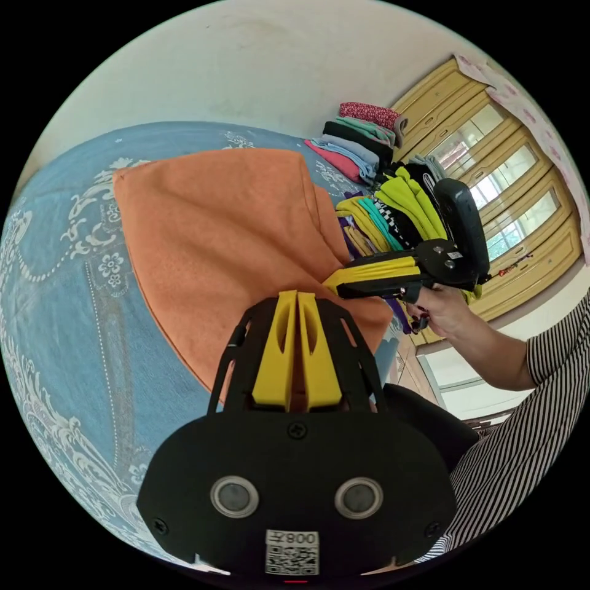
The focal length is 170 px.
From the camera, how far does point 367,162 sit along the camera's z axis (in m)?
0.80

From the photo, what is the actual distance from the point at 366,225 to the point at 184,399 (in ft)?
1.87

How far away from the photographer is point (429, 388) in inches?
68.09

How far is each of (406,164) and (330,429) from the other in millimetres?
1167

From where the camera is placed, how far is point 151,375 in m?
0.16

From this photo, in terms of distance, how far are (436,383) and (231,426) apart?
2756 millimetres

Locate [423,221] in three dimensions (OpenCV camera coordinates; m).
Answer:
(0.347, -0.221, 0.374)

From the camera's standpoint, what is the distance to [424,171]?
58.7cm

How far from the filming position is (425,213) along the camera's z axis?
37.8 centimetres

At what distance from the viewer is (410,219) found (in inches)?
15.15

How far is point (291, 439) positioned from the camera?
4.5 centimetres

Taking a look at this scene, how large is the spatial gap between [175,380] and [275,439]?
0.679ft

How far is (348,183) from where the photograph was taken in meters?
0.86

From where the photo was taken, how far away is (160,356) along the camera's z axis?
0.18 meters

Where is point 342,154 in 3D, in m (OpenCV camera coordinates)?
(0.275, -0.914, 0.827)

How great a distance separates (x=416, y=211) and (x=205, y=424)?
566 millimetres

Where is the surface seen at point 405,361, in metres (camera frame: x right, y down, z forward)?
(1.163, 0.648, 1.605)

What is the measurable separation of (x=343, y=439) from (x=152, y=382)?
0.779 ft
